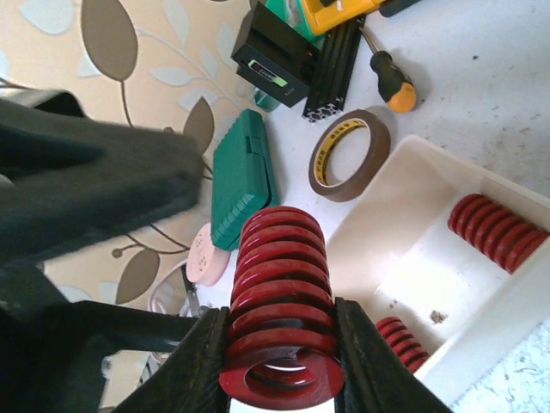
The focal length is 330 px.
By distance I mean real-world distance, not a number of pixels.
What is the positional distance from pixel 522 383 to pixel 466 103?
8.04 inches

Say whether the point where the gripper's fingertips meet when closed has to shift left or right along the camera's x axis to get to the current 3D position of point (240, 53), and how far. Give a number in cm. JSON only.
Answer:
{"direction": "left", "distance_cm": 4.4}

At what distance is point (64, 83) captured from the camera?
0.51 metres

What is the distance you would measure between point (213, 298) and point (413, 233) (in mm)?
346

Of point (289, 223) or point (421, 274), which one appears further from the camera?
point (421, 274)

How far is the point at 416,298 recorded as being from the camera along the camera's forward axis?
0.24 meters

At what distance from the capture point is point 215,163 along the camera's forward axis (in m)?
0.60

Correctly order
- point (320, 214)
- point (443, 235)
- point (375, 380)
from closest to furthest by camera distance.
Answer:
point (375, 380), point (443, 235), point (320, 214)

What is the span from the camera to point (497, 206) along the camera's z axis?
0.20 meters

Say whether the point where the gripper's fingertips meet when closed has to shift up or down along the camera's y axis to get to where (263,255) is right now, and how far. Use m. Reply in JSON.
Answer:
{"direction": "up", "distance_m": 0.018}

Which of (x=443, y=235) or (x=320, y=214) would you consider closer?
(x=443, y=235)

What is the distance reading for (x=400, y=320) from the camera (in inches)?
9.18

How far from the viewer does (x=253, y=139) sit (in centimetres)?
51.5

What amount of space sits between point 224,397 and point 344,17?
471 millimetres

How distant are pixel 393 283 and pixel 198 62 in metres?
0.52

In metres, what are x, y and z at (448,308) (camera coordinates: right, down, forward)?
(0.118, 0.069, 0.223)

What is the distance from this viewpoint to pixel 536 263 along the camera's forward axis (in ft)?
0.46

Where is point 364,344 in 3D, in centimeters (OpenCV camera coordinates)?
(1.8, 2.7, 6.5)

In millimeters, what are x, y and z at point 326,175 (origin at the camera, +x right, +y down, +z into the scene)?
(63, -34, 388)

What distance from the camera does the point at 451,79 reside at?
0.965ft

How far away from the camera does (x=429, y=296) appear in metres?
0.24

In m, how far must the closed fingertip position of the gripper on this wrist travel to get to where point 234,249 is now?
0.41

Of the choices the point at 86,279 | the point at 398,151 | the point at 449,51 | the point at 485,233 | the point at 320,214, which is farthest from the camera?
the point at 86,279

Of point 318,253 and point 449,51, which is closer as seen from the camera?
point 318,253

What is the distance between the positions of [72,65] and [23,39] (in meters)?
0.07

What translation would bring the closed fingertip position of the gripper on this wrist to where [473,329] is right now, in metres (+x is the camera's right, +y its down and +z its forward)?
(0.091, 0.024, 0.055)

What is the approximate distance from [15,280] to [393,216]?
0.726 ft
